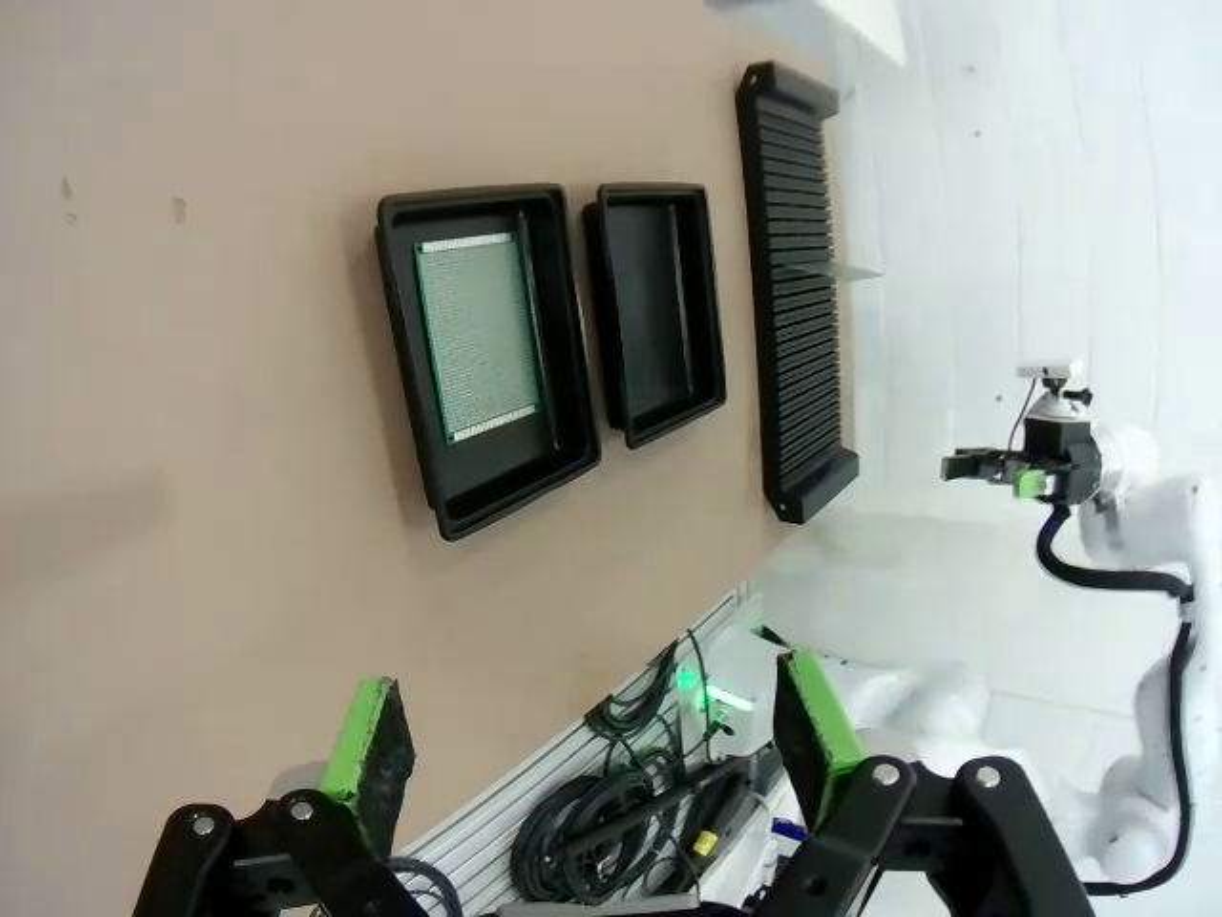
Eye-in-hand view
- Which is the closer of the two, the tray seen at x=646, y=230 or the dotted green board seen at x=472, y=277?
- the dotted green board
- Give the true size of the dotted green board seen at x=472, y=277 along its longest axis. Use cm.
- 12 centimetres
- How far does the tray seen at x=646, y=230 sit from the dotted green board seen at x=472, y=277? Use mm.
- 178 millimetres
